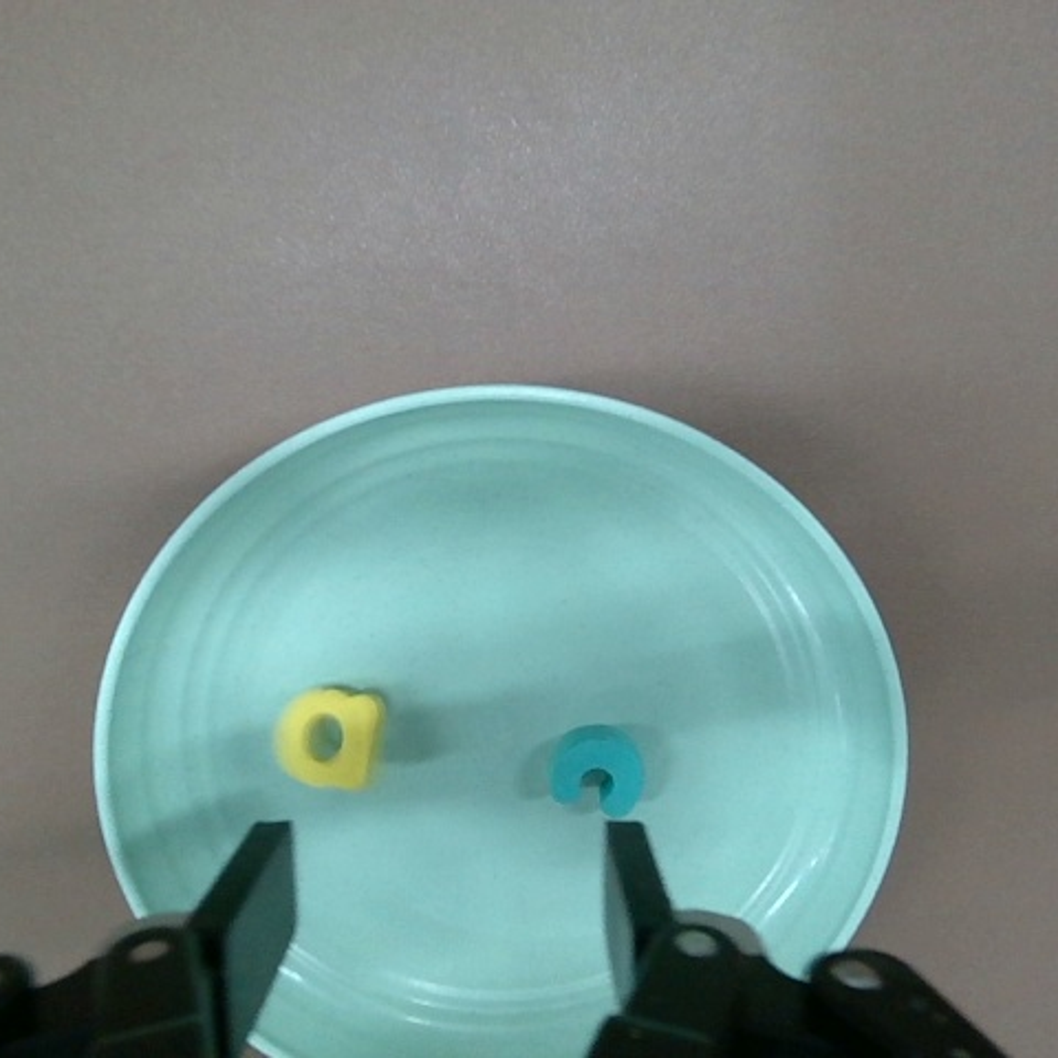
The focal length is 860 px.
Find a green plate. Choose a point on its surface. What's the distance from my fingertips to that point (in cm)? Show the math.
Where the fingertips would meet: pixel (447, 861), depth ≈ 16.4 cm
Green plate: pixel (494, 444), depth ≈ 20.2 cm
Forward = object depth − fingertip depth = 20.2 − 16.4 = 3.8 cm
Right of the fingertips ≈ 0.9 cm
Down from the fingertips ≈ -8.5 cm
Distance = √(forward² + right² + down²) = √(3.8² + 0.9² + (-8.5)²) = 9.4 cm
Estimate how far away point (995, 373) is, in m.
0.21
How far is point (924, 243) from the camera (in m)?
0.20
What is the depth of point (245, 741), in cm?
22.3
